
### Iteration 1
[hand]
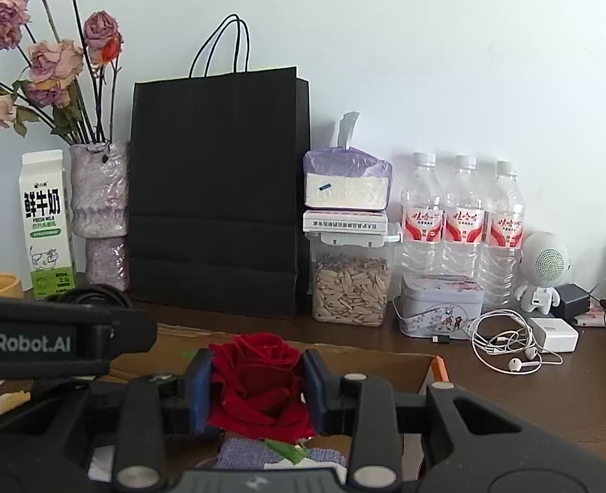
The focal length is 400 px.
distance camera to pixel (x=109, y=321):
4 inches
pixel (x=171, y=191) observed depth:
21 inches
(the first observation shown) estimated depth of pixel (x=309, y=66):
23 inches

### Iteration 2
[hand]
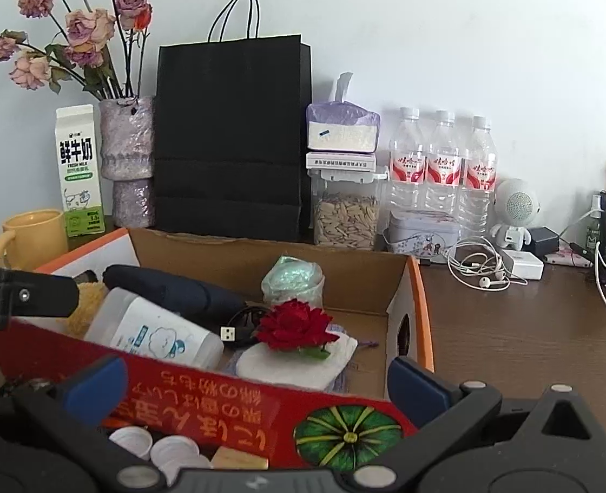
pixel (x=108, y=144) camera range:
25 inches
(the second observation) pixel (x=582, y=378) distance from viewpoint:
12 inches

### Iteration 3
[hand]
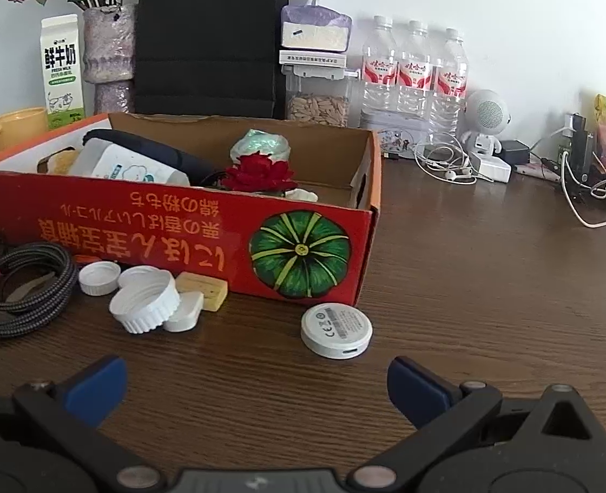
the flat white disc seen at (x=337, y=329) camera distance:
9 inches
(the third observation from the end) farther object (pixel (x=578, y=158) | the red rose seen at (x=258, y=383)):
pixel (x=578, y=158)
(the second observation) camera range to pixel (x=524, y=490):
2 inches
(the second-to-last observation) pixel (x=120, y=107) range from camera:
24 inches
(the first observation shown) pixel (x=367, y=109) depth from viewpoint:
23 inches
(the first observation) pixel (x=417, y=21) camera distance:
21 inches
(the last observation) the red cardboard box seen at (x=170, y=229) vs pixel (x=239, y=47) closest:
the red cardboard box seen at (x=170, y=229)
